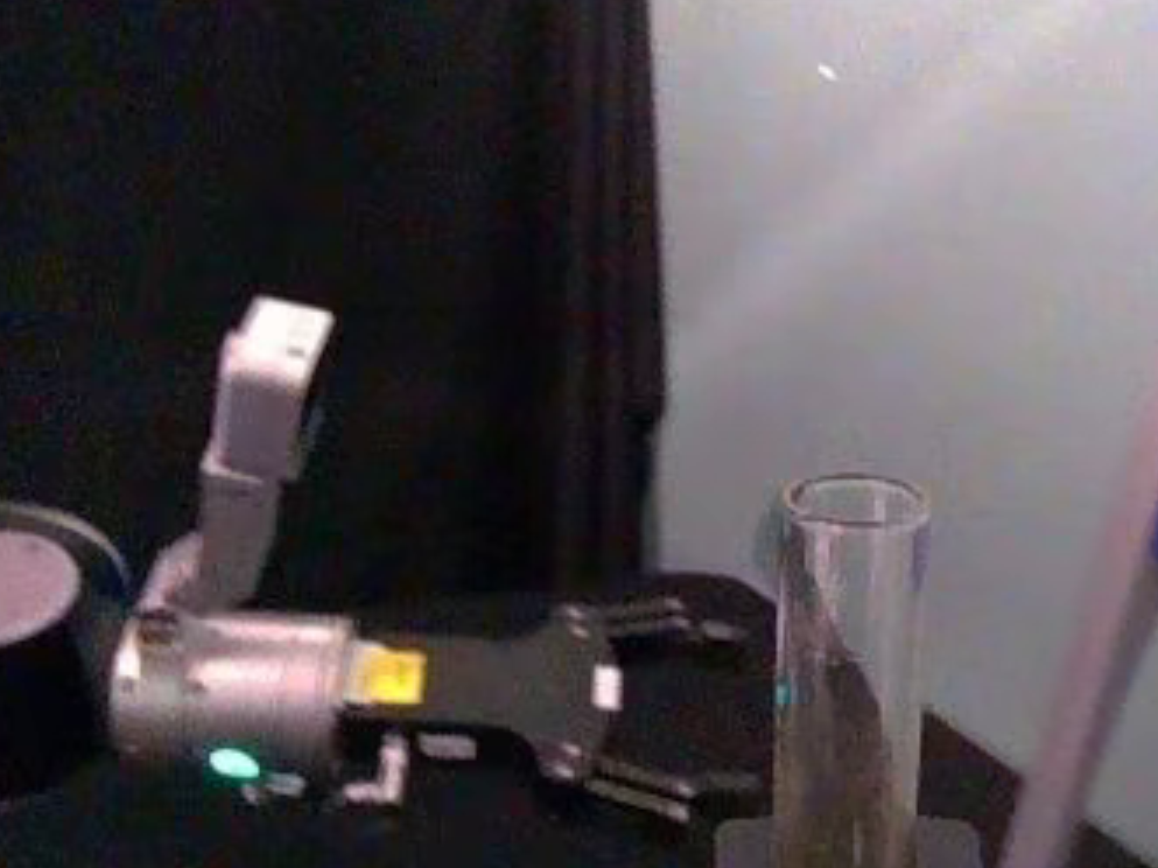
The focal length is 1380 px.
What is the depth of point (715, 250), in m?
1.036
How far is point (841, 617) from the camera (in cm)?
13.9
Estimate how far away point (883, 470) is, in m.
0.858
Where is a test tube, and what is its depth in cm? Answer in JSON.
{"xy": [848, 572], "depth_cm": 13.8}
